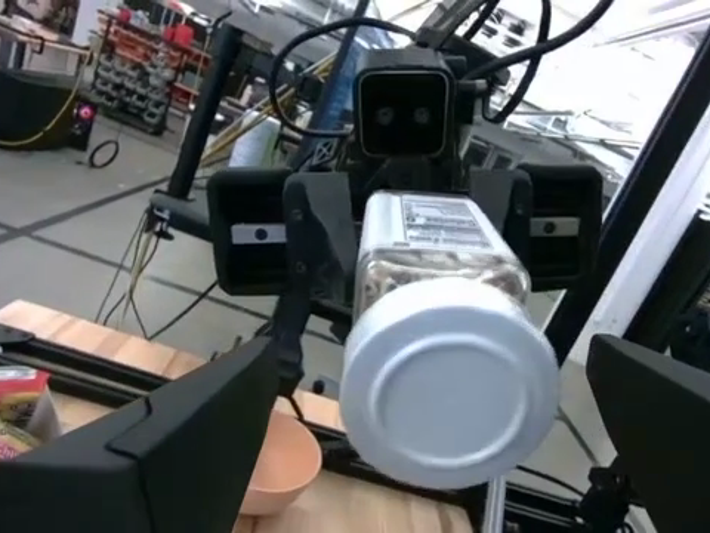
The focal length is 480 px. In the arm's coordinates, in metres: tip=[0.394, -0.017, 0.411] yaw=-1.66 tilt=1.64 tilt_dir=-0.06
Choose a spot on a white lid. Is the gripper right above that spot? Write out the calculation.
White lid: at (448, 381)
Where the gripper would land: (434, 354)
Gap right in the picture ≈ 0.001 m
Gap up in the picture ≈ -0.017 m
Picture right, in the arm's axes = (cos(yaw), sin(yaw)) = (cos(-1.66), sin(-1.66)) = (-0.089, -0.996)
Picture up, in the arm's axes = (-sin(yaw), cos(yaw)) = (0.996, -0.089)
Move = gap right * picture right + gap up * picture up = 0.001 * (-0.089, -0.996) + (-0.017) * (0.996, -0.089) = (-0.017, 0.001) m
Target = tip + move = (0.394, -0.017) + (-0.017, 0.001) = (0.377, -0.016) m
Distance to move = sqrt((-0.017)^2 + 0.001^2) = 0.017 m
Lined up (within 0.02 m)? 0.017 < 0.02, so yes
